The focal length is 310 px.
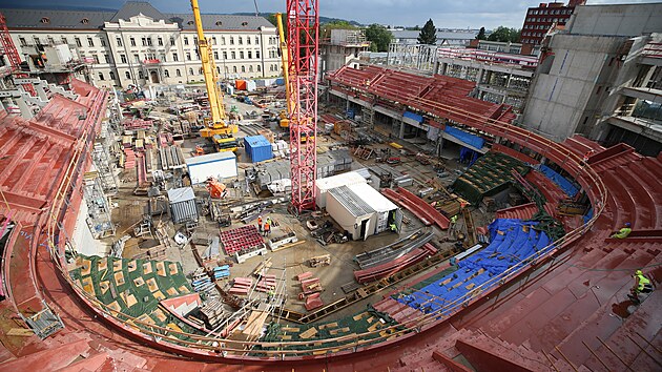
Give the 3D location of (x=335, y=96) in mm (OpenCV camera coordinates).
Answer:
(840, -15960, 54750)

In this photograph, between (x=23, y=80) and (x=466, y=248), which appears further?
(x=23, y=80)

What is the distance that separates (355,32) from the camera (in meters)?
52.6

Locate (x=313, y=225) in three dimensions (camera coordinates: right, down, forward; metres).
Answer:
(-1.29, 2.93, 22.89)

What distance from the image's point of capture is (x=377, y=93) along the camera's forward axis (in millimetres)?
41031

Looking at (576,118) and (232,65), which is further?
(232,65)

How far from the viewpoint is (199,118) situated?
1823 inches

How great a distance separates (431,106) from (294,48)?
66.3 feet

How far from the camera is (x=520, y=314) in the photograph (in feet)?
33.9

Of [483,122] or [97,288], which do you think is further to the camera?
[483,122]

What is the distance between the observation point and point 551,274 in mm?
12781

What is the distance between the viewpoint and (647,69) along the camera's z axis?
2416 centimetres

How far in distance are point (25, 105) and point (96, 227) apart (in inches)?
560

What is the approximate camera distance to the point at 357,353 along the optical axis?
10438mm

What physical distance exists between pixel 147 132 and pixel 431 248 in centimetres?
3775

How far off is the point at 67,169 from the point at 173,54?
55.8 meters

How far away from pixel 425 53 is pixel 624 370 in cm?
5517

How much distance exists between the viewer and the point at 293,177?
2444 cm

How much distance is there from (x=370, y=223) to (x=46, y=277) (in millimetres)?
16710

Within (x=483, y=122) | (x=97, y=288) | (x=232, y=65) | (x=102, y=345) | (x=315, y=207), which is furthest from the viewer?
(x=232, y=65)

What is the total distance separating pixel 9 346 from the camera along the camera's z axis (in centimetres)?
902

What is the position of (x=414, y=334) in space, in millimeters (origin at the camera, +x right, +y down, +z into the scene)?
(2914, 5186, 10750)

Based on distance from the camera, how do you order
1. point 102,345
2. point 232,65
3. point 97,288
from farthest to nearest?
point 232,65
point 97,288
point 102,345
